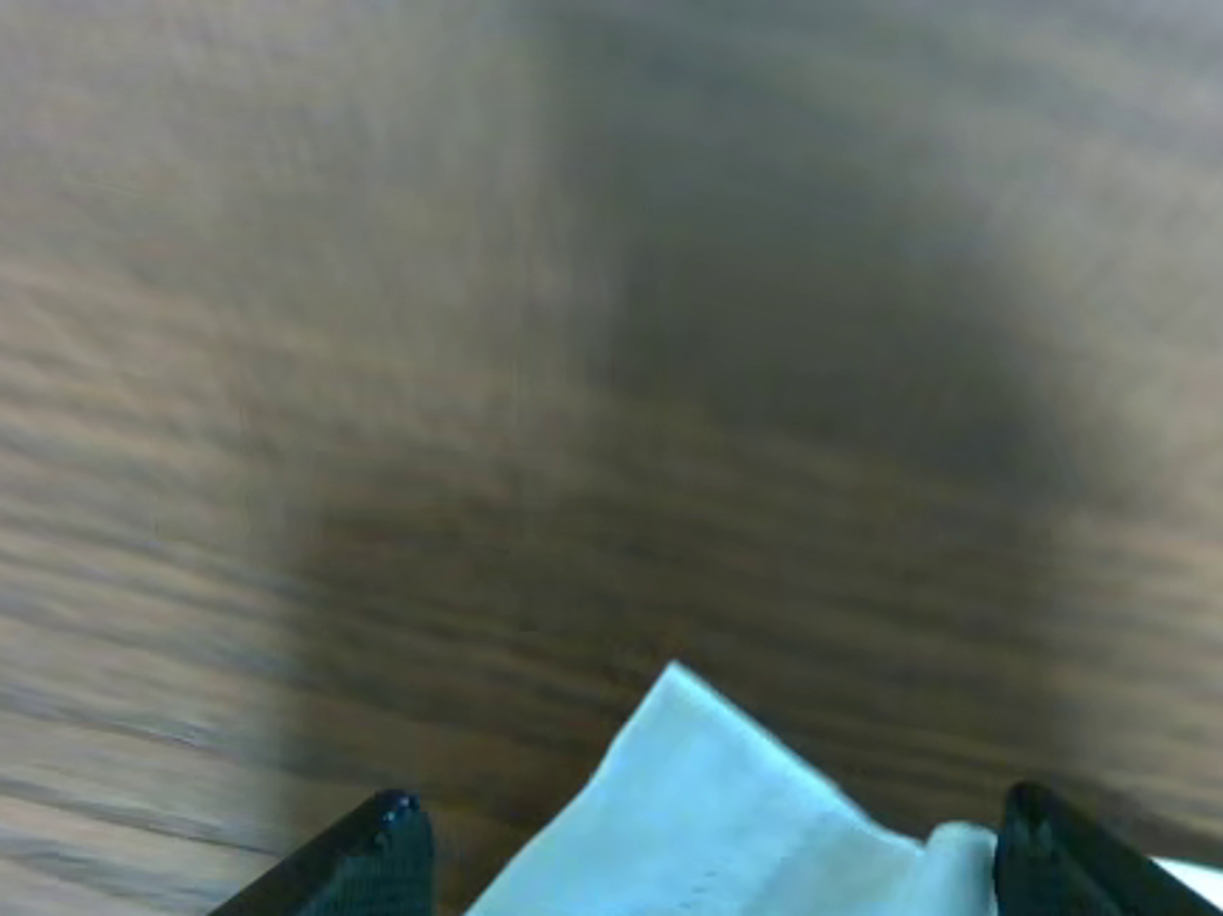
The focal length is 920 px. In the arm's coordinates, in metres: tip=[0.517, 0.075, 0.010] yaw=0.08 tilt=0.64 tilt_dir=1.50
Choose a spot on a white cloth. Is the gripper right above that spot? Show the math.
White cloth: pixel (711, 892)
Where the gripper would land: (677, 811)
Gap right in the image ≈ 0.004 m
Gap up in the image ≈ -0.009 m
Image right, in the arm's axes = (cos(yaw), sin(yaw)) = (cos(0.08), sin(0.08)) = (0.997, 0.080)
Image up, in the arm's axes = (-sin(yaw), cos(yaw)) = (-0.080, 0.997)
Move = gap right * image right + gap up * image up = 0.004 * (0.997, 0.080) + (-0.009) * (-0.080, 0.997) = (0.005, -0.009) m
Target = tip + move = (0.517, 0.075) + (0.005, -0.009) = (0.522, 0.066) m
Length of the move = sqrt(0.005^2 + (-0.009)^2) = 0.010 m
Lined up (within 0.02 m)? 0.010 < 0.02, so yes
